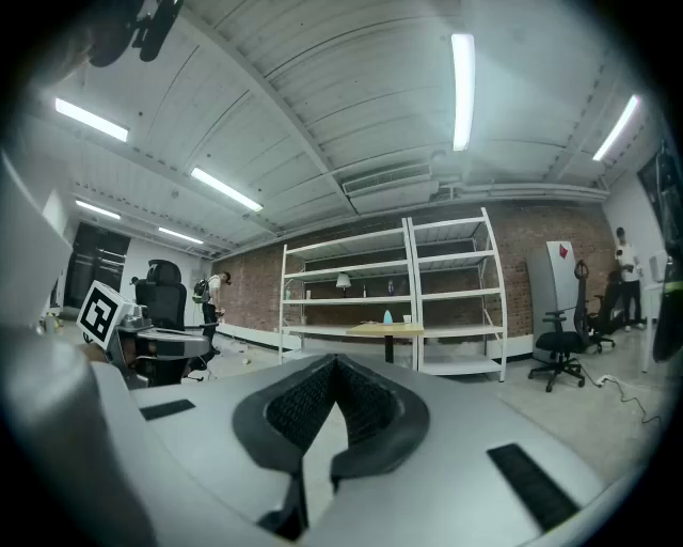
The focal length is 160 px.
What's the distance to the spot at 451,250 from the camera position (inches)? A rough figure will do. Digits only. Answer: 86
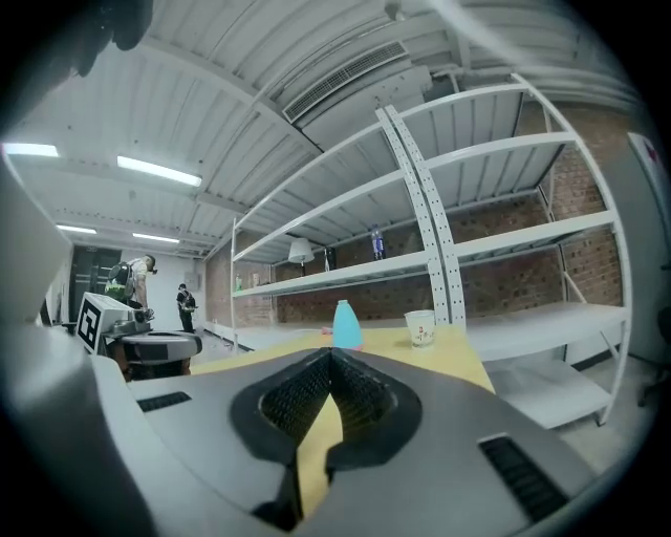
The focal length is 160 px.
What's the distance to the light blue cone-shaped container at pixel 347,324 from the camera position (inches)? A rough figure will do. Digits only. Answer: 16
